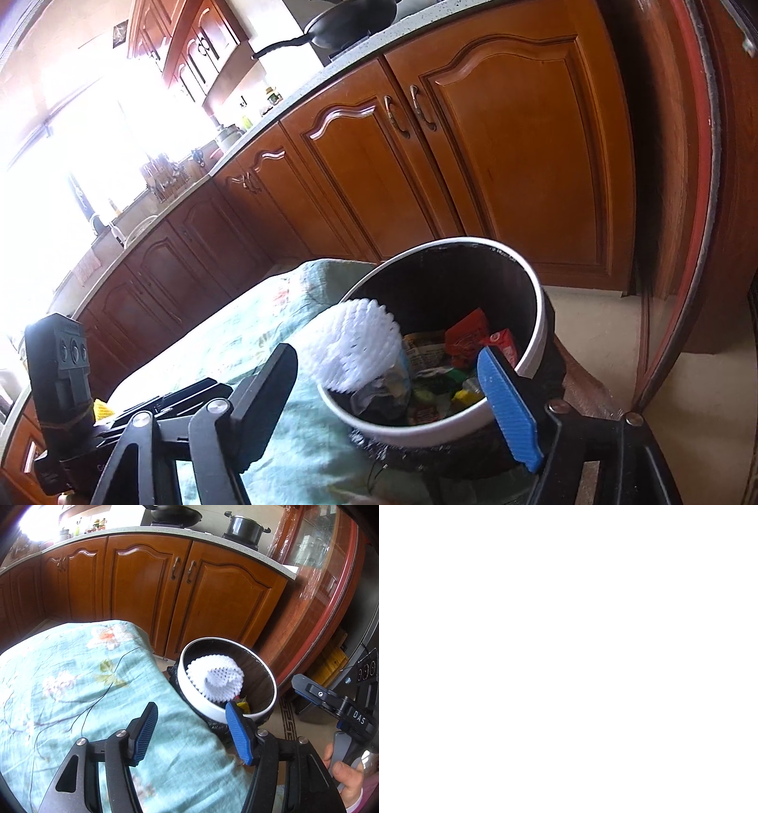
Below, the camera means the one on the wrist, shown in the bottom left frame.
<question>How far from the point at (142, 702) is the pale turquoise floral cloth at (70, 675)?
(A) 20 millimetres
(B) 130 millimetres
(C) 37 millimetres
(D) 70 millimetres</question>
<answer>B</answer>
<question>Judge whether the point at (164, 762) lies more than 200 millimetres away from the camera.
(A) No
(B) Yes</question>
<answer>A</answer>
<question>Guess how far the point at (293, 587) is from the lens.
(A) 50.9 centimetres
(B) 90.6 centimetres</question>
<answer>A</answer>
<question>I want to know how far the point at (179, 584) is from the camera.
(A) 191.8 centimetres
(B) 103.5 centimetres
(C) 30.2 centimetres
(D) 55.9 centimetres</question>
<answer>D</answer>
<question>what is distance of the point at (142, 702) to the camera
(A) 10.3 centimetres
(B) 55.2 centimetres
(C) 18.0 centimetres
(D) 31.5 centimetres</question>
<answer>C</answer>
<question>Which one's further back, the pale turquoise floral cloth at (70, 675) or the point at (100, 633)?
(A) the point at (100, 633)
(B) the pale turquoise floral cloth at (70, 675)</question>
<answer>A</answer>
